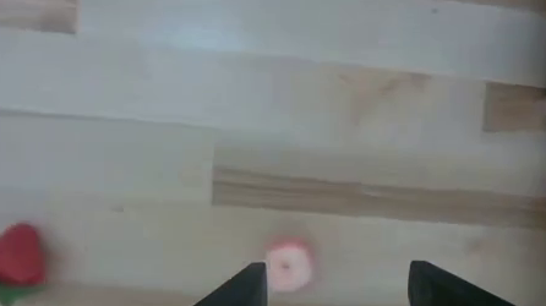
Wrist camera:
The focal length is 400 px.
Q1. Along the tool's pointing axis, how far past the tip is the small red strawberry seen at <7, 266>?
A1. about 7.8 cm

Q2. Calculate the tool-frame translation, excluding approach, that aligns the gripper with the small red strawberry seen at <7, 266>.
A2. left 15.8 cm, then down 4.1 cm

